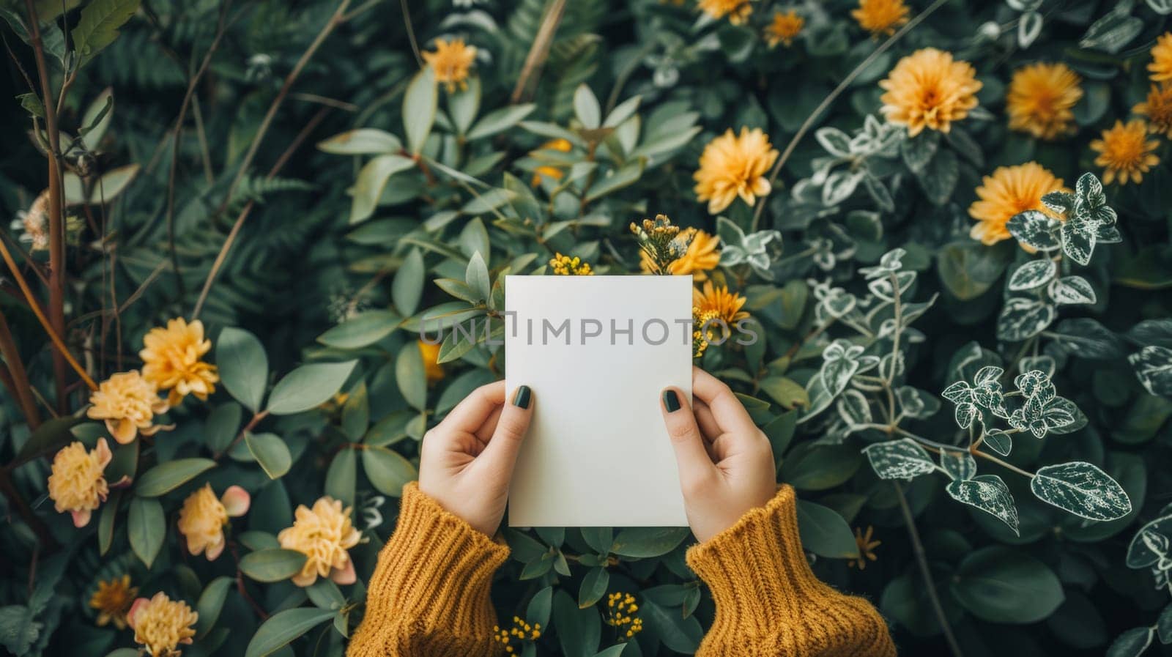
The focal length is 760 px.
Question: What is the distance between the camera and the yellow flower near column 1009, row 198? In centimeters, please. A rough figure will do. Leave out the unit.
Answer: 54

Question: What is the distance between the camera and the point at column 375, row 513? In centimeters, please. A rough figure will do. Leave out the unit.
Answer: 56

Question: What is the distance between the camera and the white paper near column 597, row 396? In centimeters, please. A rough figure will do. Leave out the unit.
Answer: 50

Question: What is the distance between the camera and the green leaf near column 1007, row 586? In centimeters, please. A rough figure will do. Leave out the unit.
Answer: 55

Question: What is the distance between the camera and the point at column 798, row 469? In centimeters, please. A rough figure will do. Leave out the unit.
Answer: 53

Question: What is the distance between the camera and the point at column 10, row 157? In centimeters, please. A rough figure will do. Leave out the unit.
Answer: 70

